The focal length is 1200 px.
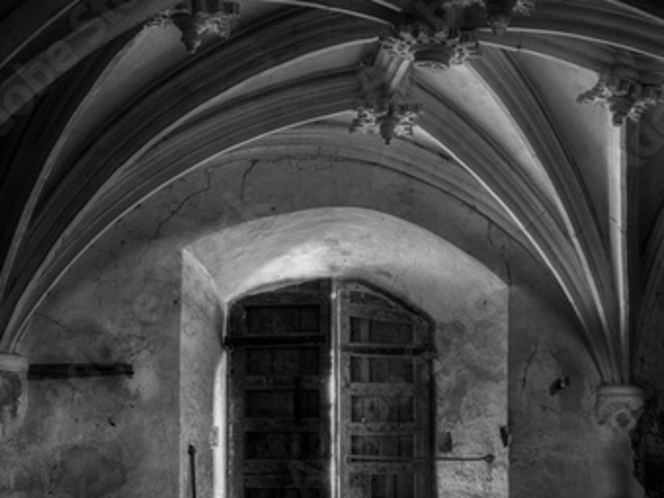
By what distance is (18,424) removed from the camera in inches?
399

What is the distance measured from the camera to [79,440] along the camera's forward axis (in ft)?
33.8

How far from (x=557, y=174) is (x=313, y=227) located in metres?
2.38

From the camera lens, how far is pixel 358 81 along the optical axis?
9.76 metres

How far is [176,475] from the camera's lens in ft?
34.5

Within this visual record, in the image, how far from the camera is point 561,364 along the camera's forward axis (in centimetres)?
1114

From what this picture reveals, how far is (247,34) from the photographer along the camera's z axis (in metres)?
8.85

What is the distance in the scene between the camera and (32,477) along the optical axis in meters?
10.1

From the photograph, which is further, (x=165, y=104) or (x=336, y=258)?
(x=336, y=258)

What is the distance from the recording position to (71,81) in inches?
349

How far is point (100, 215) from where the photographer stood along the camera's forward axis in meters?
10.1

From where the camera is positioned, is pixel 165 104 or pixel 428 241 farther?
pixel 428 241

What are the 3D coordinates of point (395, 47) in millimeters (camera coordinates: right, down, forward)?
(420, -1283, 7896)

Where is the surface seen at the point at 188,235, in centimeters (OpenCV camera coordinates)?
(-118, -10, 1077)

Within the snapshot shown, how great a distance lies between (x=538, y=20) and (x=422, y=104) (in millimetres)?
2336

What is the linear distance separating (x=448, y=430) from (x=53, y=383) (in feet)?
12.0

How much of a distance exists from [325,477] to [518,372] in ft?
7.31

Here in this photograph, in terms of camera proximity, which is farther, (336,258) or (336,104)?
(336,258)

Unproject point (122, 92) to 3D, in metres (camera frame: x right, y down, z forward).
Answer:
(-1.45, -1.10, 9.25)

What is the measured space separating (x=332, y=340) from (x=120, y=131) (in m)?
3.57

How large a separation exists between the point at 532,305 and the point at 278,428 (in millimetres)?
2849
